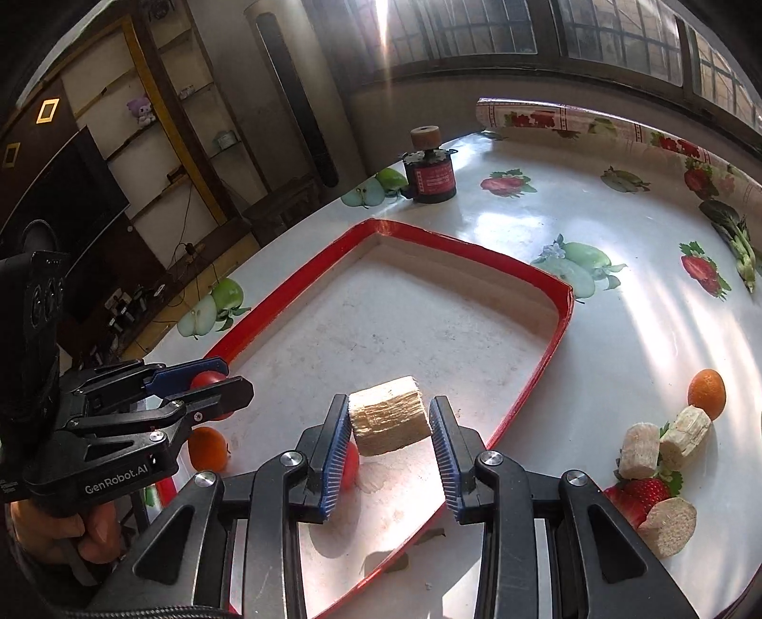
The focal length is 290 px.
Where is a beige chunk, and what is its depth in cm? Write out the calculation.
Position in the image: (387, 413)
Edge pixels: (353, 427), (423, 406)
Apparent size = √((423 − 353)² + (427 − 406)²) = 73 px
Real size ≈ 2.8 cm
Distance = focal length × real size / apparent size = 290 × 2.8 / 73 = 11.1 cm
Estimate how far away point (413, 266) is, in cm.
25.6
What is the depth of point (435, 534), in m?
0.126
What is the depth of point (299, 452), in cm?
8.0
